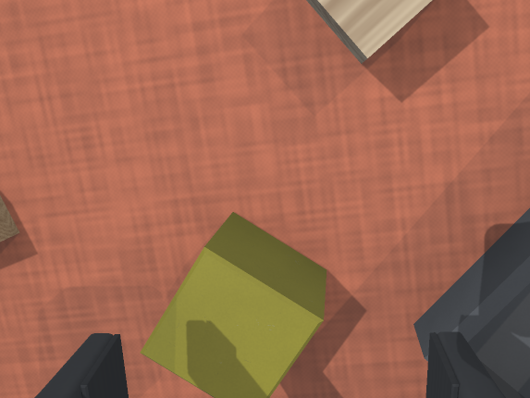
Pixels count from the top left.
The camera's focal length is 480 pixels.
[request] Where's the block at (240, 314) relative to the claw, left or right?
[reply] left
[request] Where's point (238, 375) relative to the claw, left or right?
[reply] left
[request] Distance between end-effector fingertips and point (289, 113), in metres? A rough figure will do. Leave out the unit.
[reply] 0.11
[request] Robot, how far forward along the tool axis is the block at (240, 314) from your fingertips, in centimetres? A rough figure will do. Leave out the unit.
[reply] 4
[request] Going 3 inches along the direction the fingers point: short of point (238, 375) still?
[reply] nope
